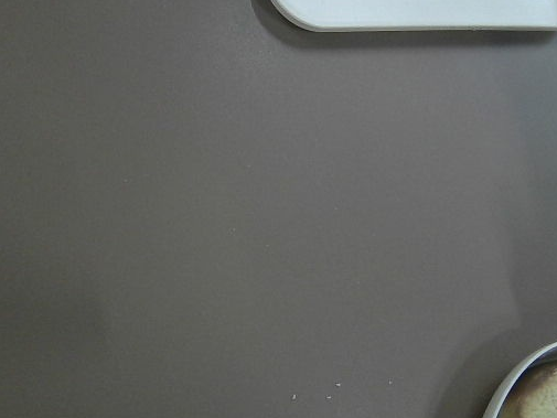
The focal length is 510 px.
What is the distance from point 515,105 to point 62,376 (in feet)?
1.20

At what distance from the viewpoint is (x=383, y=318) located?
0.32m

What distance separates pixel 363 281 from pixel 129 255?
0.14m

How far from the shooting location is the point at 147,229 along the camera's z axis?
27.6cm

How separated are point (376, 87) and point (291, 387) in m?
0.20

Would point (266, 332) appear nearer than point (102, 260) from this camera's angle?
No

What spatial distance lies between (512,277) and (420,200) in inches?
3.56

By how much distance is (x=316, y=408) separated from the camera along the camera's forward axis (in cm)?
29.0

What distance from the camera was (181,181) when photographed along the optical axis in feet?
0.94

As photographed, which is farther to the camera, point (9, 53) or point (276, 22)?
point (276, 22)

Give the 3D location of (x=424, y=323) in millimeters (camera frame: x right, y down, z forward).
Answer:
(93, 73, 327)

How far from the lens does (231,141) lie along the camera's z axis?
304 millimetres

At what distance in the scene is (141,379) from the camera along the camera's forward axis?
0.853 ft

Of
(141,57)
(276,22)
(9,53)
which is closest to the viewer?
(9,53)

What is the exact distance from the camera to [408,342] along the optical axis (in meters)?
0.32

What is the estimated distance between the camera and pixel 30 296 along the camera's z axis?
0.25 metres

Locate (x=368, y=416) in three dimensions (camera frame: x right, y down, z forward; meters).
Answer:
(0.053, 0.121, 0.300)

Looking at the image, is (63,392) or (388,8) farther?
(388,8)

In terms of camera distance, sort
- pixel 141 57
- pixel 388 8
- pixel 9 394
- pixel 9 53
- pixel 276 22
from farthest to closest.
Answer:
pixel 388 8, pixel 276 22, pixel 141 57, pixel 9 53, pixel 9 394

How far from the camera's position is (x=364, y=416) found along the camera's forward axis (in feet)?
0.98

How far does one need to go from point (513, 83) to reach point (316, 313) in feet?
0.83

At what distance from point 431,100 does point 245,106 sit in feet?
0.47

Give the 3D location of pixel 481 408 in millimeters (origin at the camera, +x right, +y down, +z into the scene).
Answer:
(131, 129, 329)
